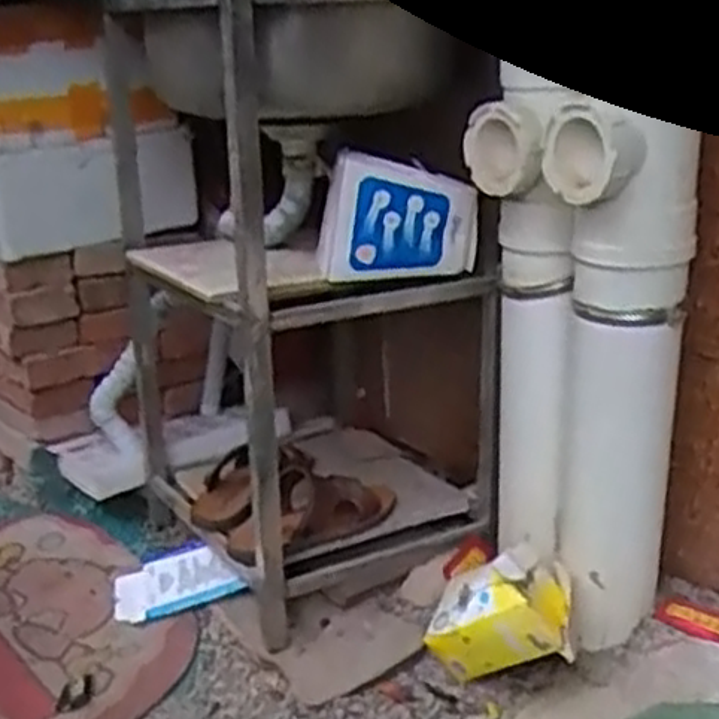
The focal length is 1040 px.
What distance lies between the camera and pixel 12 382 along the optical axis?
62.17 inches

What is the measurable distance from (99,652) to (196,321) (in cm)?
58.8

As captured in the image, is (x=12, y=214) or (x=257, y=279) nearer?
(x=257, y=279)

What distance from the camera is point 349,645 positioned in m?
1.218

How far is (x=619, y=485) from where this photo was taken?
1.101 m

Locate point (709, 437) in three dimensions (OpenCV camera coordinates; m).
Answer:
(0.375, 0.085, 1.130)

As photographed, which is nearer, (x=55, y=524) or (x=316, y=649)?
(x=316, y=649)

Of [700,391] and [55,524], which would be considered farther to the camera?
[55,524]

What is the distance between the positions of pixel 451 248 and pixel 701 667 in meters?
0.530

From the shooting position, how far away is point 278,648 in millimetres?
1235

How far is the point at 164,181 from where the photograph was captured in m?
1.500

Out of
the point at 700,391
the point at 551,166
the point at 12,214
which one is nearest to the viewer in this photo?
the point at 551,166

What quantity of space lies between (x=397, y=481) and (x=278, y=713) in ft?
1.243

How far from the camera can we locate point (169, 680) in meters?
1.211

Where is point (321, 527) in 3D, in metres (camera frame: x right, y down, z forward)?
(-0.047, 0.209, 1.289)

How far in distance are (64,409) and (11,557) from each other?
9.55 inches

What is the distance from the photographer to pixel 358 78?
1142 millimetres

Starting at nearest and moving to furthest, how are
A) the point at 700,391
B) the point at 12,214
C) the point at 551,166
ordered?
the point at 551,166 < the point at 700,391 < the point at 12,214

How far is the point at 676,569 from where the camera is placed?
119.7cm

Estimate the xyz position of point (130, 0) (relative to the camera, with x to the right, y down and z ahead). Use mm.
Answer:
(-263, -410, 1225)

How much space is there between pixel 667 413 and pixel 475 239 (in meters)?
0.300

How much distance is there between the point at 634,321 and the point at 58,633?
0.832 metres

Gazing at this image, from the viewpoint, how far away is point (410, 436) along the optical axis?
64.88 inches
